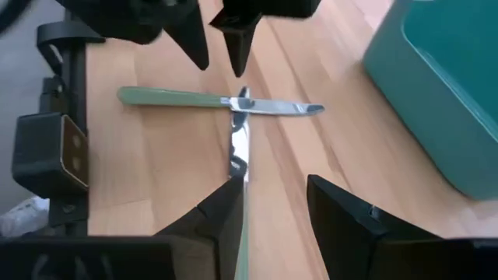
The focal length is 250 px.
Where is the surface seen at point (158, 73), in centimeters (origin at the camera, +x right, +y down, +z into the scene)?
(-9.5, -6.9, 25.7)

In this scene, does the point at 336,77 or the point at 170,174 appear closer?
the point at 170,174

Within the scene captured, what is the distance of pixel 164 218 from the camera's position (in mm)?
190

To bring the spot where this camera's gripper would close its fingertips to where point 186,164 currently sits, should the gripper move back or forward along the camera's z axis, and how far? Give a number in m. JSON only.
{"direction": "forward", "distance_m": 0.106}

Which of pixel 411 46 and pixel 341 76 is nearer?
pixel 411 46

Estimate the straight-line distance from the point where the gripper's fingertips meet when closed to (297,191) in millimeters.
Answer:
125

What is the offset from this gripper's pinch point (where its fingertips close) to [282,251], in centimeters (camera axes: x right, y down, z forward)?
(1.4, 6.9, 8.8)

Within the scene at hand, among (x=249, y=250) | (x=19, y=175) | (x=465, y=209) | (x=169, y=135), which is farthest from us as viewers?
(x=465, y=209)

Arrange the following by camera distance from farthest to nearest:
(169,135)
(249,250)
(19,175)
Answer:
1. (169,135)
2. (249,250)
3. (19,175)

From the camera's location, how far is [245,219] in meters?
0.203

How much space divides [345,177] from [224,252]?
0.207 m

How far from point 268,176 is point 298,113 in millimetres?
86

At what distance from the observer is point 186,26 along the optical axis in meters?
0.207

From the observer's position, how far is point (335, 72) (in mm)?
327

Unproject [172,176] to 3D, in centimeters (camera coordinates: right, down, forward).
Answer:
(-6.5, 3.0, 20.7)

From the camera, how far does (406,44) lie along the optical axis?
278 mm

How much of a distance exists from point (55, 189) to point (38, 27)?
0.615ft

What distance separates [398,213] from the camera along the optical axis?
240mm

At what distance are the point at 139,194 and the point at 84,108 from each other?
0.095 metres

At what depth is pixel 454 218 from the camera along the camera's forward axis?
25.4 centimetres

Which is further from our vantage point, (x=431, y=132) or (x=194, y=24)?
(x=431, y=132)

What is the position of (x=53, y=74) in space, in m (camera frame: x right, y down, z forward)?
(-0.182, -0.061, 0.228)

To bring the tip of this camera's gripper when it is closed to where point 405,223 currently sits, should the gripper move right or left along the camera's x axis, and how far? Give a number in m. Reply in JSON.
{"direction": "right", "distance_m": 0.029}

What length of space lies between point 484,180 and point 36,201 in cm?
39.8

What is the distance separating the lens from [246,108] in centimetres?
26.0

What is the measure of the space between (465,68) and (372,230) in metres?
0.445

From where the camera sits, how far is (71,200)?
0.178m
